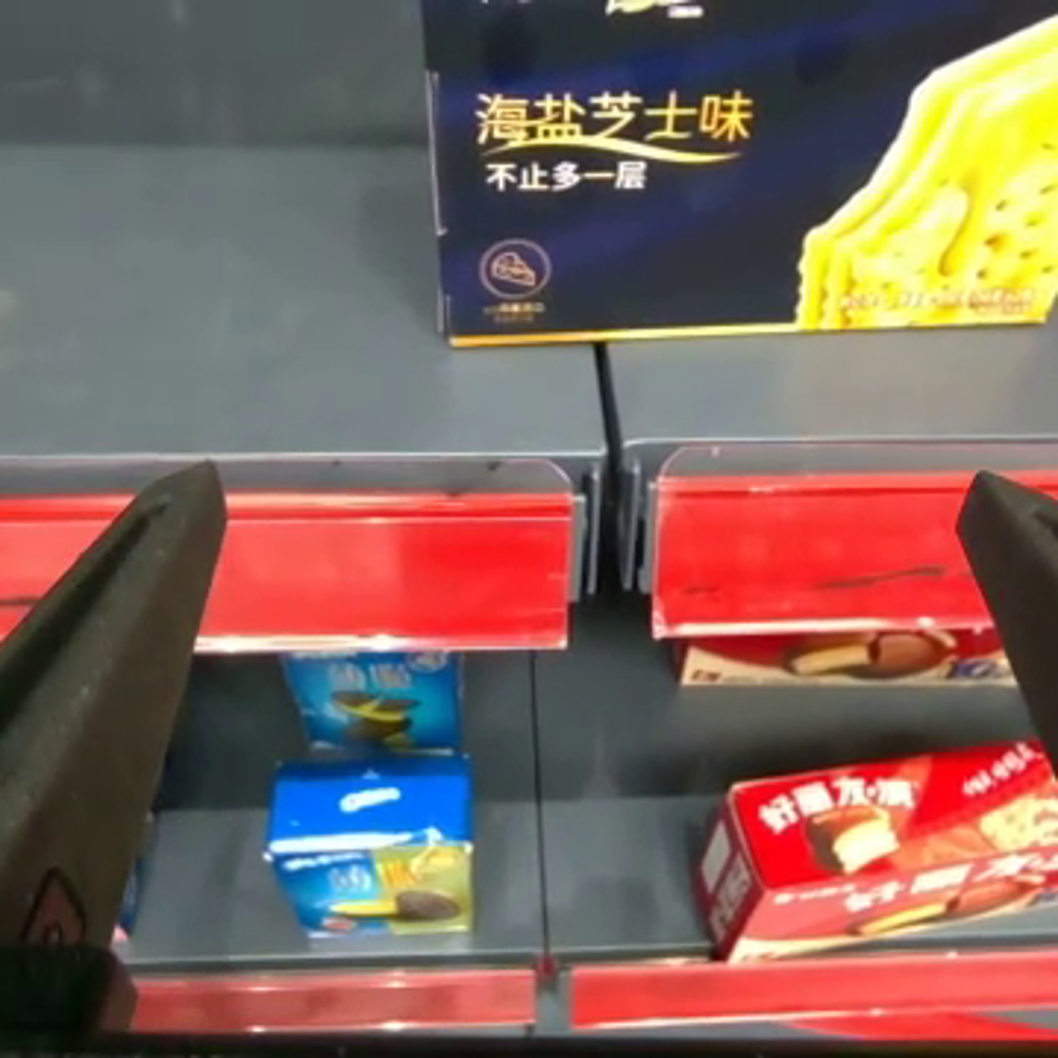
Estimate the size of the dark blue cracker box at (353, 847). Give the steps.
Real span ≈ 9.3 cm
Edges: (268, 850), (468, 843)
Span in the image = √((468 - 268)² + (850 - 843)²) = 200 px
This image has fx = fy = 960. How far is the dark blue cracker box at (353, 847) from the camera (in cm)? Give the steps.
Depth = focal length · real span / span in the image = 960 · 9.3 / 200 = 44.6 cm
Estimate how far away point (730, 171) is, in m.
0.213
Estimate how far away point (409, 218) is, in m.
0.279
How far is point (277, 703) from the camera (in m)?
0.604
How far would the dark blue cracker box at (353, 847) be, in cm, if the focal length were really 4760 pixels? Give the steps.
Depth = focal length · real span / span in the image = 4760 · 9.3 / 200 = 221.3 cm
